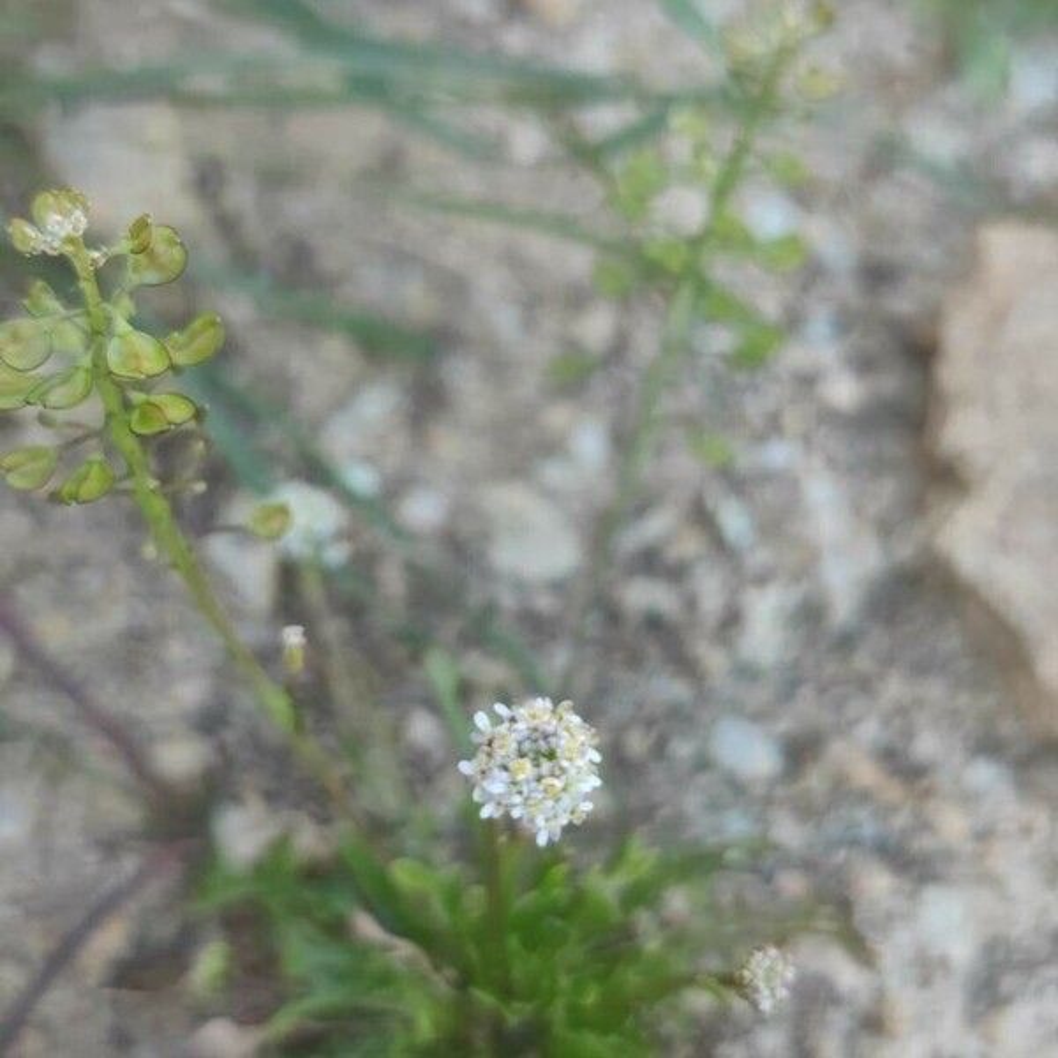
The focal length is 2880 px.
dist the white flower cluster seen at (535, 766) to the slender stem seen at (667, 362)?
a. 4.7 cm
b. 9.5 cm
-> b
dist the green plant seen at (478, 958) to the flower stalk seen at (159, 501)?
a. 7.0 cm
b. 1.6 cm
c. 3.3 cm
-> a
dist the green leaf seen at (448, 695) to the surface at (797, 330)?
a. 37.2 cm
b. 18.7 cm
c. 9.4 cm
-> c
